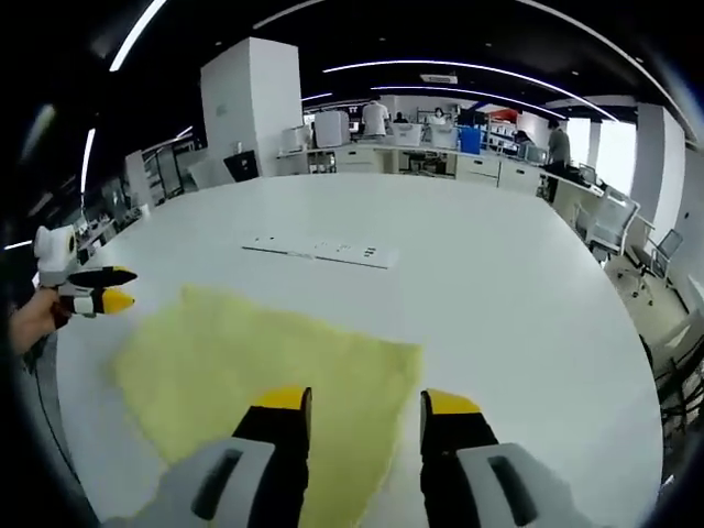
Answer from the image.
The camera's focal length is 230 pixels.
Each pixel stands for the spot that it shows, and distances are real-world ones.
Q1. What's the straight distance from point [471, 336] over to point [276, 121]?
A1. about 3.10 m

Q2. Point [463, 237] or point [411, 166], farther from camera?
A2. point [411, 166]

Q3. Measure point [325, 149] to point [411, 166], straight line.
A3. about 2.40 m

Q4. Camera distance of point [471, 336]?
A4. about 0.22 m

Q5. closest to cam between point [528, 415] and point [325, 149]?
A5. point [528, 415]

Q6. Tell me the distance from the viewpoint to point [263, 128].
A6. about 2.07 m

